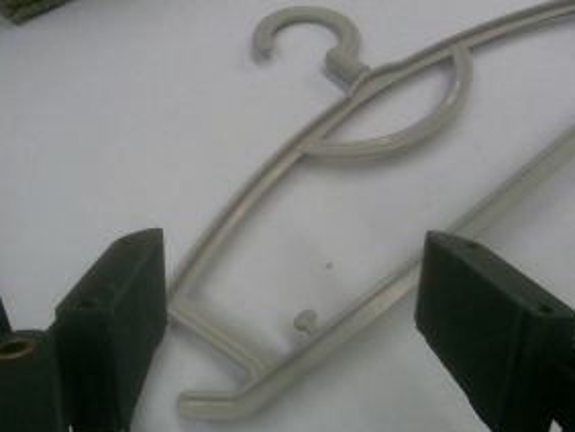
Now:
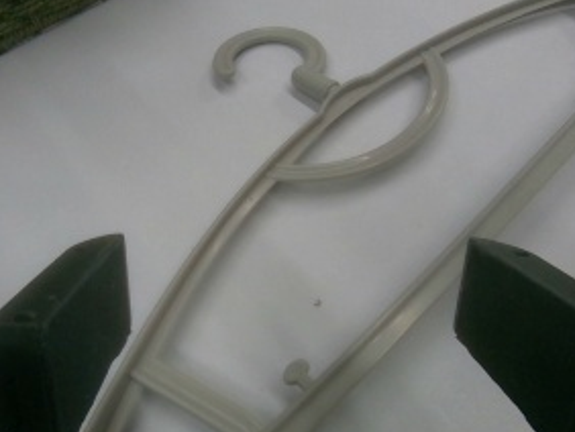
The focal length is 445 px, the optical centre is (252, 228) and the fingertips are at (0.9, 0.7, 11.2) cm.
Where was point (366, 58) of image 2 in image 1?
[399, 43]
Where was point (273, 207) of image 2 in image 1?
[298, 177]
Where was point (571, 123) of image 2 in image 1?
out of view
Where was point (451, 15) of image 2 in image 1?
[484, 10]
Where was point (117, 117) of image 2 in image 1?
[159, 80]
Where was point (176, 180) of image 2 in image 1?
[210, 144]
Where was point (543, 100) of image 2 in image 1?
[559, 100]
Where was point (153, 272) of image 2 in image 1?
[186, 220]
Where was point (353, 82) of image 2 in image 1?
[383, 68]
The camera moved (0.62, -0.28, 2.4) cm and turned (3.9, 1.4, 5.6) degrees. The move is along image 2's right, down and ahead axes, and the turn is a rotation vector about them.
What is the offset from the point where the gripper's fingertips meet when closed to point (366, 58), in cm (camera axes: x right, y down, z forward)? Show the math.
Same point in image 1: (399, 43)
Lens distortion: small
With the camera's turn undone = (399, 43) rotated by (-3.9, -1.4, -5.6) degrees = (367, 66)
Parallax in y = 66 − 58 = 8 px, too small to triangulate
Depth ≈ 25.5 cm
Right of the camera = (x − centre x) × depth ÷ focal length = (366 − 252) × 25.5 ÷ 445 = 6.5 cm
Down from the camera = (y − centre y) × depth ÷ focal length = (58 − 228) × 25.5 ÷ 445 = -9.7 cm
From the fingertips = (right, down, depth) − fingertips = (6.5, -9.7, 25.5) − (0.9, 0.7, 11.2) = (5.6, -10.4, 14.3) cm
Between the fingers? no
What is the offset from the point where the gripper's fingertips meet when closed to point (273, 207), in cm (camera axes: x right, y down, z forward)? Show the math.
Same point in image 1: (298, 177)
Lens distortion: small
With the camera's turn undone = (298, 177) rotated by (-3.9, -1.4, -5.6) degrees = (283, 204)
Parallax in x = 283 − 273 = 10 px
Pixels from centre = 283 − 252 = 31 px
Depth = (focal length × move right − pixels from centre × move ahead) ÷ parallax = (445 × 0.62 − 31 × 2.4) ÷ 10 = (275.9 − 74.4) ÷ 10 = 201.5 ÷ 10 = 20.1 cm
Right of the camera = (x − centre x) × depth ÷ focal length = (273 − 252) × 20.1 ÷ 445 = 0.9 cm
Down from the camera = (y − centre y) × depth ÷ focal length = (207 − 228) × 20.1 ÷ 445 = -0.9 cm
From the fingertips = (right, down, depth) − fingertips = (0.9, -0.9, 20.1) − (0.9, 0.7, 11.2) = (0.0, -1.6, 8.9) cm
Between the fingers? no
